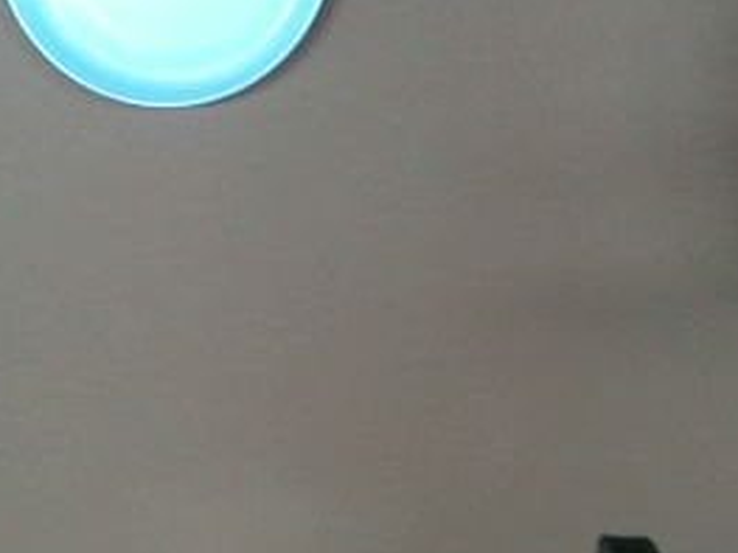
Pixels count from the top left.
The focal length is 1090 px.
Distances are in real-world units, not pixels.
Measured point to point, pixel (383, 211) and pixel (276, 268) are 7 cm apart.
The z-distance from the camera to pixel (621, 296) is 63 cm.
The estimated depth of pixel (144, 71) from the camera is 59 cm.
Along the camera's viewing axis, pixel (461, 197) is 62 cm out.
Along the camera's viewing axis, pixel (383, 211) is 62 cm out.
